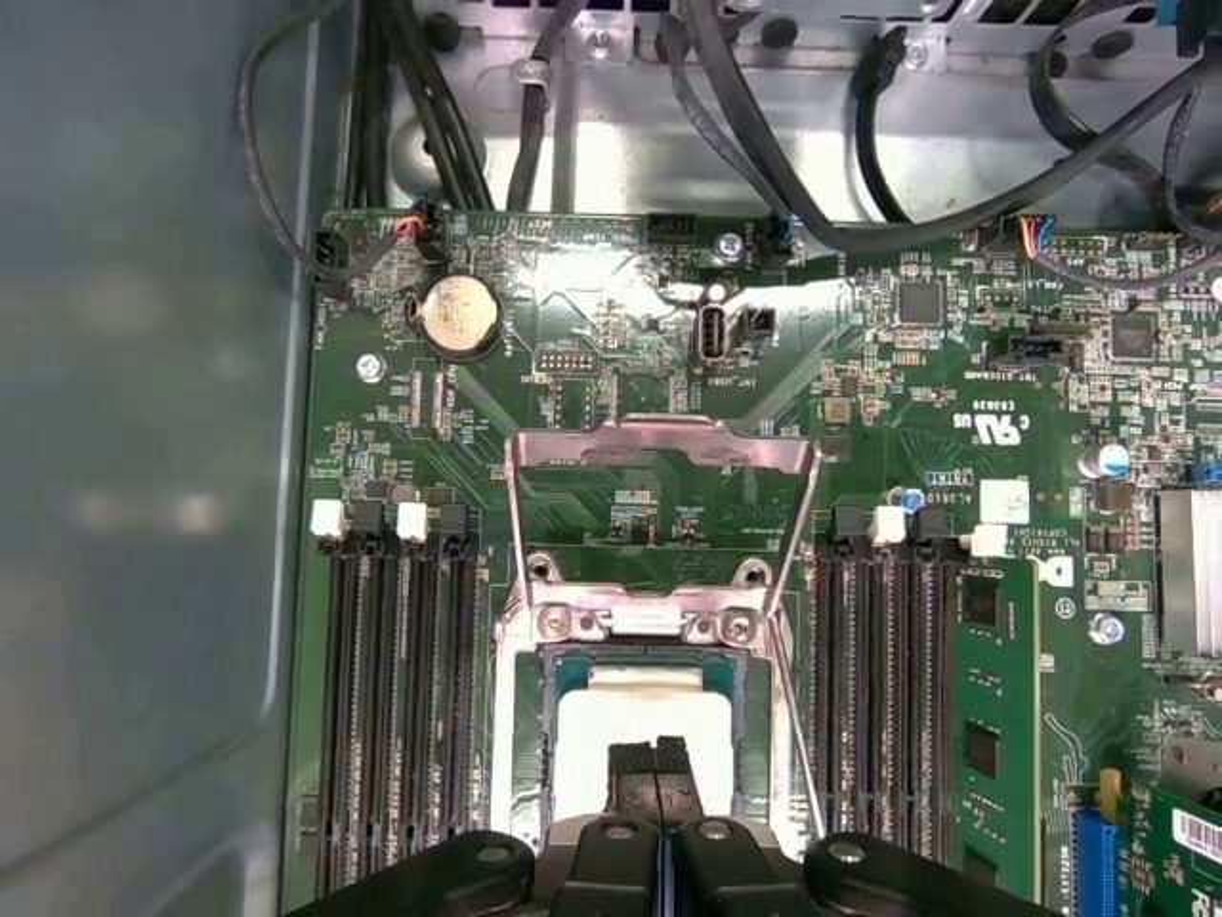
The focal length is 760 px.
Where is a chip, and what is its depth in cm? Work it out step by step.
Position in the image: (1135, 329)
Endpoints: (1133, 312), (1133, 360)
Apparent size = 360 - 312 = 48 px
True size: about 1.3 cm
Depth = focal length * true size / apparent size = 760 * 1.3 / 48 = 20.6 cm
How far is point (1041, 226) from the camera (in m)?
0.186
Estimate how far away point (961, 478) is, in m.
0.200
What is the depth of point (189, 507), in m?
0.150
